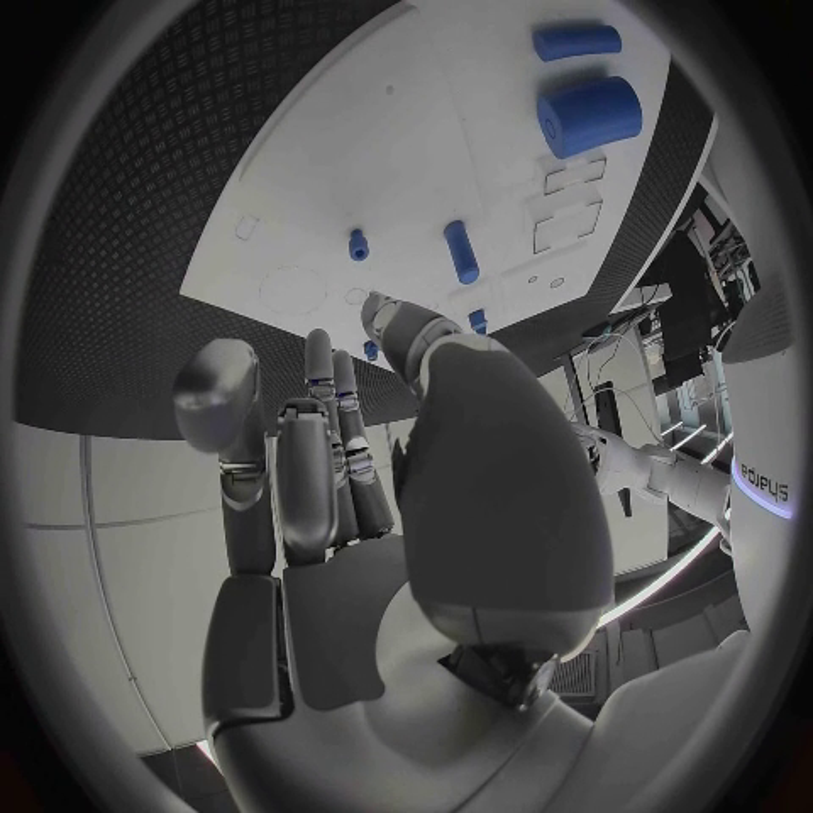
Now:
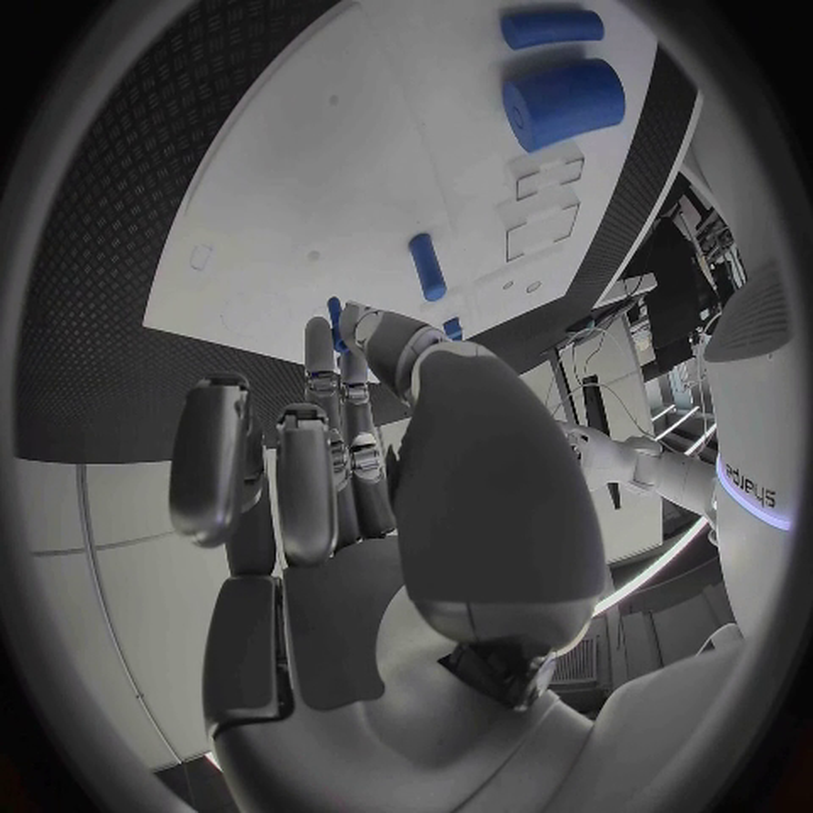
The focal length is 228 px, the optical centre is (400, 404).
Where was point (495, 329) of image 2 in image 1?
[516, 325]
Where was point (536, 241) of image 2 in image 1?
[561, 235]
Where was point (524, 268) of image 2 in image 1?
[549, 263]
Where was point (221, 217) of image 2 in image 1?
[272, 186]
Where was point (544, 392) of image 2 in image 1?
[561, 392]
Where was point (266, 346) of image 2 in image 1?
[298, 325]
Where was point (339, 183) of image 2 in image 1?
[387, 166]
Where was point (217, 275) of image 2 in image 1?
[260, 245]
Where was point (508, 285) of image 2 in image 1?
[533, 279]
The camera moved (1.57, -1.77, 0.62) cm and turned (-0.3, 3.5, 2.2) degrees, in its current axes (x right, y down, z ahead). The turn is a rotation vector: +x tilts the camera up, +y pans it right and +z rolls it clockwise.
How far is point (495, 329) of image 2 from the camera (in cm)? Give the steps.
Match in image 1: (516, 325)
Lens distortion: too large to triangulate
Depth: about 40.8 cm
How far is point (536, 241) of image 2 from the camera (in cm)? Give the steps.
Match in image 1: (561, 235)
Lens distortion: too large to triangulate
Depth: about 17.0 cm
